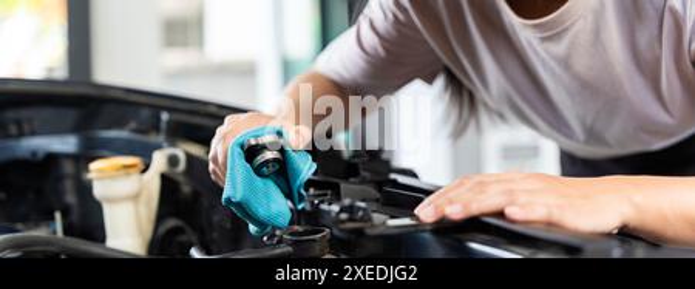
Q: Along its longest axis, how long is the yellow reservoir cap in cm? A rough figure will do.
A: 6
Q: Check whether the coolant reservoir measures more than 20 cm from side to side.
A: no
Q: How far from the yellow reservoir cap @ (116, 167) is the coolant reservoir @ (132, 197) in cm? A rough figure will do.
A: 4
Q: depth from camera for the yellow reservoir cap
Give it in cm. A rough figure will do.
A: 112
